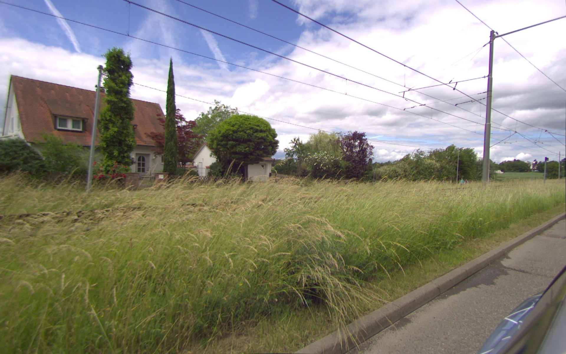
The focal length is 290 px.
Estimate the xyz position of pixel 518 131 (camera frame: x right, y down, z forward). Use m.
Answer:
(32.92, -5.65, 40.35)

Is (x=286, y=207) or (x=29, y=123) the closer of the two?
(x=286, y=207)

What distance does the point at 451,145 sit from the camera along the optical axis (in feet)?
176

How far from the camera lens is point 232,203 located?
196 inches

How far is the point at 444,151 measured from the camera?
54.9 meters

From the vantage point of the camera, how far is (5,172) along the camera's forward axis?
600 inches

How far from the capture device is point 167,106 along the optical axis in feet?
69.4

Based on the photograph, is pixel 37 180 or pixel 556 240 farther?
pixel 37 180

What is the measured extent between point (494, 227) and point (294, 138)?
28986mm

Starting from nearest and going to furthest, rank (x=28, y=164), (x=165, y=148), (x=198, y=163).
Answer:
(x=28, y=164)
(x=165, y=148)
(x=198, y=163)

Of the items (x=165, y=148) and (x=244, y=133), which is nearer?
(x=165, y=148)

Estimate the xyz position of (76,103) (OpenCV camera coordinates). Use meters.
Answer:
(-18.62, -6.22, 26.92)

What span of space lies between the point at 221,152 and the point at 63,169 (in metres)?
13.9

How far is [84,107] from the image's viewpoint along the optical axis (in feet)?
89.0

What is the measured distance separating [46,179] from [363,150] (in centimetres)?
2956

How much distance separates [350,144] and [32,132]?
2993cm

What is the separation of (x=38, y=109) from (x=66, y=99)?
2896mm

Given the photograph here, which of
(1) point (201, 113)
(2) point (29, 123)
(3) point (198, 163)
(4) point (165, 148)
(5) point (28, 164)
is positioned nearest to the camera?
(5) point (28, 164)

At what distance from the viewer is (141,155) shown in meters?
28.8

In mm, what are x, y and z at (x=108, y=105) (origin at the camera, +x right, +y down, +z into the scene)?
(-11311, -4328, 19412)

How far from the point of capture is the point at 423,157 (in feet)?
140

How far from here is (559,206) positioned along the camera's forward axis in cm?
1319

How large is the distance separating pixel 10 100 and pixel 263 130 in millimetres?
22548
